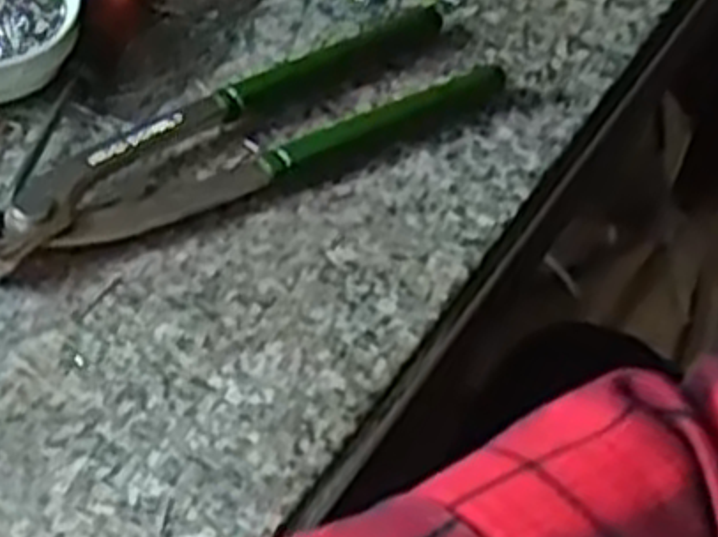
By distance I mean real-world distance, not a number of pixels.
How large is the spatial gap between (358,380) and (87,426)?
0.082 meters

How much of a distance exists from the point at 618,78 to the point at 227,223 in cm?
16.5

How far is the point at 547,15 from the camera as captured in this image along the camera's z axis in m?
0.516

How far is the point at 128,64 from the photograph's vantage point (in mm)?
462

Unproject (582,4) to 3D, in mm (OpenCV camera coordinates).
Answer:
(86, -102, 518)

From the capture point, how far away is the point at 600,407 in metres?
0.314

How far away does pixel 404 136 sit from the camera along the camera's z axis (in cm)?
45.5

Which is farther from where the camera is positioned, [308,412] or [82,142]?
[82,142]

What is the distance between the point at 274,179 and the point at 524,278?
47.3 centimetres

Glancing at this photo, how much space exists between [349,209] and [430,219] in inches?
1.07

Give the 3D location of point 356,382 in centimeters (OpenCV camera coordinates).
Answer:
(-0.1, 3.4, 38.8)

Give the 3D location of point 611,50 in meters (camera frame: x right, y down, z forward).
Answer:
(0.093, -0.081, 0.501)

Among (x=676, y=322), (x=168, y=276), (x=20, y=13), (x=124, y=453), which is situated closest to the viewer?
(x=124, y=453)

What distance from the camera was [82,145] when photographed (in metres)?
0.440

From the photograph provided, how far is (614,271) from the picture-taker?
0.919 meters

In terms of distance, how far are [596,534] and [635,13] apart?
0.945 ft

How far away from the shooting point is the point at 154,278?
40.6cm

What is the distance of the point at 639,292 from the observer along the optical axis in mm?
927

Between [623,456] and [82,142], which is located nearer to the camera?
[623,456]

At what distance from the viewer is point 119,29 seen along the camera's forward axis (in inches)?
18.25

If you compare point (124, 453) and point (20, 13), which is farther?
point (20, 13)

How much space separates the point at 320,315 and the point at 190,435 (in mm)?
60

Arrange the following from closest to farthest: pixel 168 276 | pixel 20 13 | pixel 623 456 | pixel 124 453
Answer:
1. pixel 623 456
2. pixel 124 453
3. pixel 168 276
4. pixel 20 13
